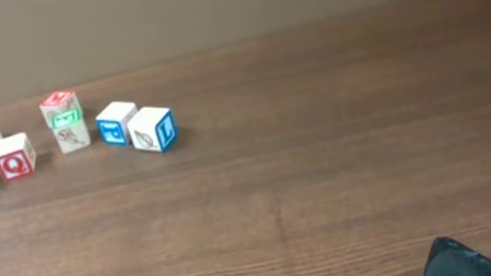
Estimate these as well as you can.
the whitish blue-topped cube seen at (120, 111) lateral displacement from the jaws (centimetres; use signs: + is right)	-7
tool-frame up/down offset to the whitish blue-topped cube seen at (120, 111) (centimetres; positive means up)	-16
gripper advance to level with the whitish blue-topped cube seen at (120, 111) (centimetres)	35
